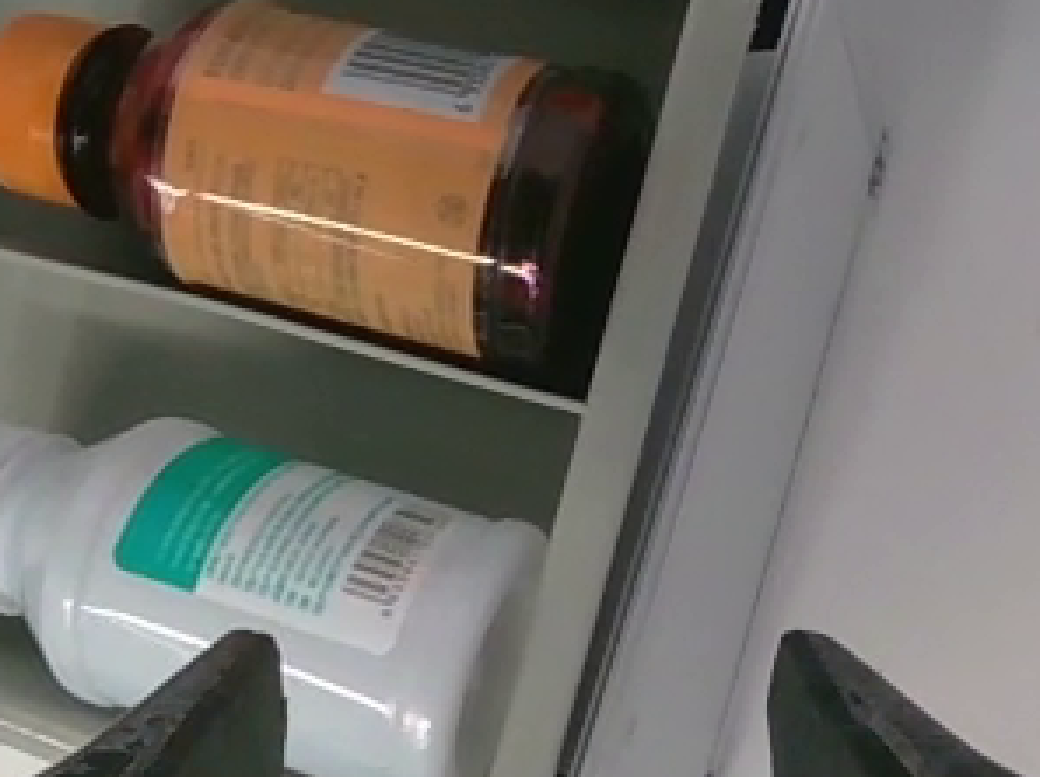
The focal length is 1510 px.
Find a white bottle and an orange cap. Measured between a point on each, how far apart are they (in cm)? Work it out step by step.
White bottle: at (162, 537), depth ≈ 22.5 cm
Orange cap: at (29, 64), depth ≈ 23.8 cm
Offset across the image ≈ 7.9 cm
Depth offset = 23.8 - 22.5 = 1.3 cm
Total distance = √(offset across the image² + depth offset²) = √(7.9² + 1.3²) = 8.0 cm
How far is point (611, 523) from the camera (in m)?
0.208
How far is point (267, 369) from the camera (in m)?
0.256
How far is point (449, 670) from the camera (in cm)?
21.2
